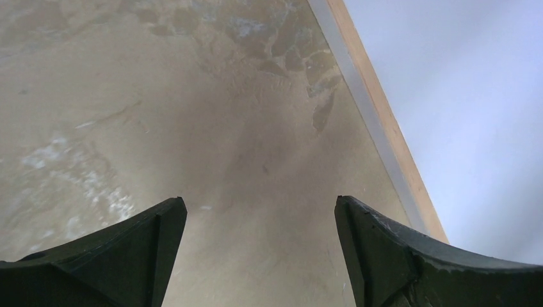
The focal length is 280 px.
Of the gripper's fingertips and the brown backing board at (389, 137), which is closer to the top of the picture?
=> the brown backing board at (389, 137)
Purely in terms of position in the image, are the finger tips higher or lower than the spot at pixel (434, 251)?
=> higher
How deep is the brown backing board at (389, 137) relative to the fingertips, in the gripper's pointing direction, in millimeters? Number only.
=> 92
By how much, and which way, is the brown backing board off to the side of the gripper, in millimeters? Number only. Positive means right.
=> +107
